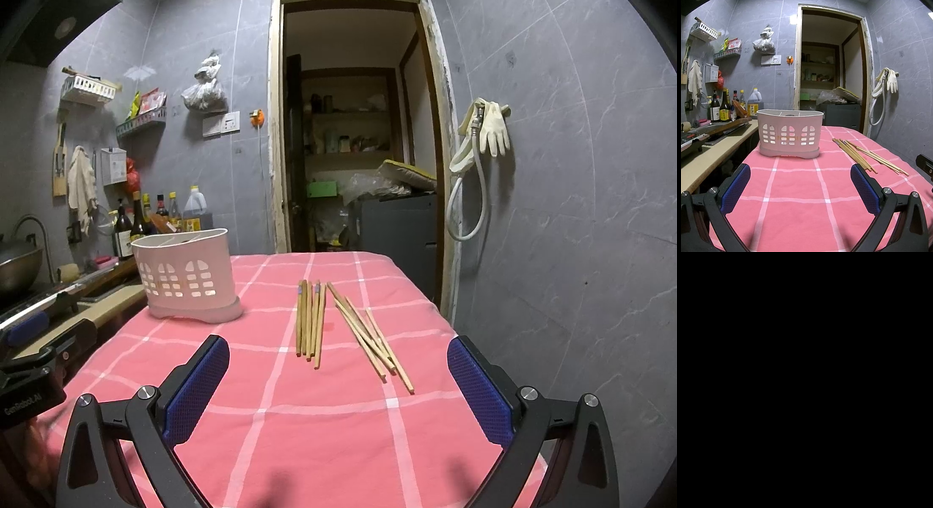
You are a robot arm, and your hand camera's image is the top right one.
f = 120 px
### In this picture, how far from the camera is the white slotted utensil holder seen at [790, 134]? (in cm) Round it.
31 cm

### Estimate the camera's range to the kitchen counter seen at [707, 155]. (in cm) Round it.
27 cm

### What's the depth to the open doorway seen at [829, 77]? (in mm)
2209 mm

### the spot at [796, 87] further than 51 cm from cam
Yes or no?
yes

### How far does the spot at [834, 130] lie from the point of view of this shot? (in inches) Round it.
24 in

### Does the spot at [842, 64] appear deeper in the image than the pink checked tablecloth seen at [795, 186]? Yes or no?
yes

